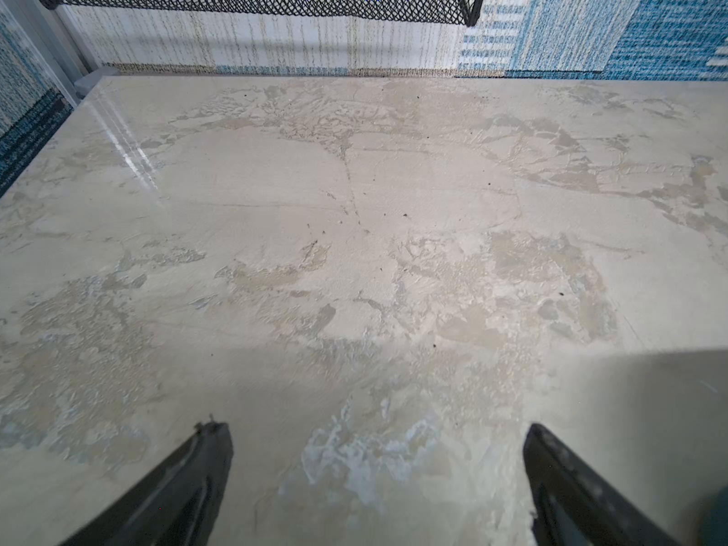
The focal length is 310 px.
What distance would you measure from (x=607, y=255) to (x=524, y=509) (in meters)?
0.167

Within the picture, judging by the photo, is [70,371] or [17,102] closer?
[70,371]

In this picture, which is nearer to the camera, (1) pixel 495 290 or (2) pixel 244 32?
(1) pixel 495 290

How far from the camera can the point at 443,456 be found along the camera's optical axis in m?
0.147

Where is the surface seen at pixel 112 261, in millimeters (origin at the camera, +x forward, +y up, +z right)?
(206, 7, -163)

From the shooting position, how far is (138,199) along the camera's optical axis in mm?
237

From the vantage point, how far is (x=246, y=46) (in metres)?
0.332

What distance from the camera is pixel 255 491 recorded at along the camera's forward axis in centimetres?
14.0

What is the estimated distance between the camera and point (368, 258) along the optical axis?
0.208 meters

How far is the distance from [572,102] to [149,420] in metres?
0.439

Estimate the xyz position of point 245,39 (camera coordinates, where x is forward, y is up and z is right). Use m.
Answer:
(0.328, 0.234, -0.126)

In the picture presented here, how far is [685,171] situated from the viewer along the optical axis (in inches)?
10.18

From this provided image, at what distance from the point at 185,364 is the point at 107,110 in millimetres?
275

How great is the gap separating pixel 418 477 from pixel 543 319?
0.371 ft

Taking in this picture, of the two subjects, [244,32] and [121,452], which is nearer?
[121,452]

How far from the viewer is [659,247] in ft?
0.699

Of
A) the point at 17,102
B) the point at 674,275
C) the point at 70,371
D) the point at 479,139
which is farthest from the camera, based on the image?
the point at 17,102

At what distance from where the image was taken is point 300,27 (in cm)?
32.1

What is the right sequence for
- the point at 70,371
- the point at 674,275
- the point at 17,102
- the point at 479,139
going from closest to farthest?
the point at 70,371 < the point at 674,275 < the point at 479,139 < the point at 17,102

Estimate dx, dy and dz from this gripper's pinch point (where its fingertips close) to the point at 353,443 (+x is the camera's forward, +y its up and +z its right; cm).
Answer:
(5.4, -2.9, -0.9)

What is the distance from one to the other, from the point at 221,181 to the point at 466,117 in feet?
0.769

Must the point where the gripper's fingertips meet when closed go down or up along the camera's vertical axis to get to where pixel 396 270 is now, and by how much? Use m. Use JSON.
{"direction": "up", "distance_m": 0.050}

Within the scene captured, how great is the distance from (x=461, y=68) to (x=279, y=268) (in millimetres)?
325

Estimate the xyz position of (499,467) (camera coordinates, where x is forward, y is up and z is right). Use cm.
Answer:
(14.5, -8.6, 6.5)

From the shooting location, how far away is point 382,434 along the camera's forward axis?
15.2 centimetres

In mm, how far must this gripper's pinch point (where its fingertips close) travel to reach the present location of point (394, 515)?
65

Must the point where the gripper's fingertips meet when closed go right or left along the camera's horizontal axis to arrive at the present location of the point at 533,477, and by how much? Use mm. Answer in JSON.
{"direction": "right", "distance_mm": 47}
